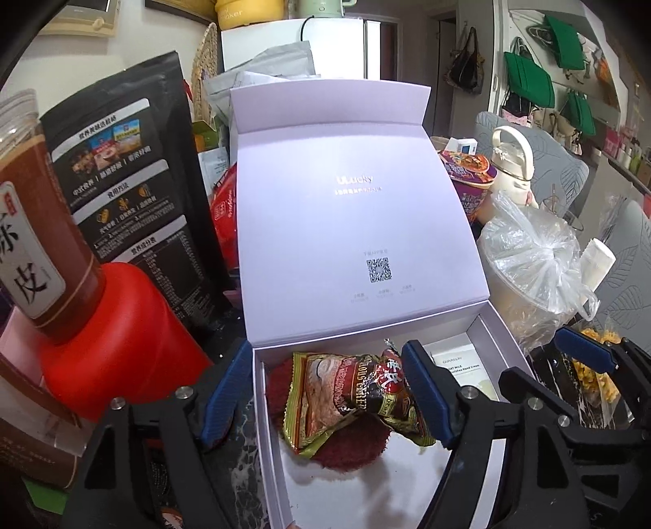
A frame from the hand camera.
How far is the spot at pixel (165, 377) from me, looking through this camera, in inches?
4.3 in
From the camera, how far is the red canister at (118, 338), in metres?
0.084 m
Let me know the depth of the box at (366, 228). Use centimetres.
21.2 cm
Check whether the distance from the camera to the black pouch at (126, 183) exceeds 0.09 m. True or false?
true
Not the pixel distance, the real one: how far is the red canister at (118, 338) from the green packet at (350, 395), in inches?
4.8 in
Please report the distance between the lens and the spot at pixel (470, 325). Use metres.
0.232 m
